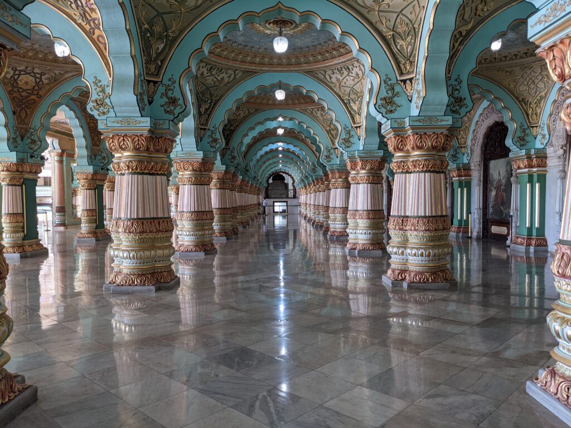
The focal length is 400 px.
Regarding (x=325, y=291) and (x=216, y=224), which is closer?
(x=325, y=291)

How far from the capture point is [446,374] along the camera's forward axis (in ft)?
11.3

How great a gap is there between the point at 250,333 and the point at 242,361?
830mm

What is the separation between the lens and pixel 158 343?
14.1 ft

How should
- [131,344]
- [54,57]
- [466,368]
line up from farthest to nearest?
[54,57] > [131,344] > [466,368]

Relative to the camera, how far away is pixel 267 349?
4.07 m

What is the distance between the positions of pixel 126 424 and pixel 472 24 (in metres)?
6.98

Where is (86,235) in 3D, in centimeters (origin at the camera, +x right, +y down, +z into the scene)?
(-779, 84, 1582)

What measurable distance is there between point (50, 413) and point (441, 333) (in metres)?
3.80

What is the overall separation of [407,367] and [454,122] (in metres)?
4.60

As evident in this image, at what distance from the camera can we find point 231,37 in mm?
9578

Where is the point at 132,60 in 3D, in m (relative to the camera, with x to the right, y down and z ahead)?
(-2.38, -2.39, 6.29)

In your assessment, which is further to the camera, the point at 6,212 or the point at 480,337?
the point at 6,212

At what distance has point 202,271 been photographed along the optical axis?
876 centimetres

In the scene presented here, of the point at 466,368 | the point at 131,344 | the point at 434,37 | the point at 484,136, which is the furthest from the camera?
the point at 484,136

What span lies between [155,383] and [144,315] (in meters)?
2.27

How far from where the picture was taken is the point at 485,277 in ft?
25.5

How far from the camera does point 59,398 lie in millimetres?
3078

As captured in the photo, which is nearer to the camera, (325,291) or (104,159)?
(325,291)

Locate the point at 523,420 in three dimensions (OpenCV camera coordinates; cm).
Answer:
(160, 139, 271)

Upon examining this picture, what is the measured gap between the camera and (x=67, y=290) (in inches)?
274

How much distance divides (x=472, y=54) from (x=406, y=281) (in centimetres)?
394

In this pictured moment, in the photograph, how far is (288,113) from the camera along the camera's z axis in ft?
50.2
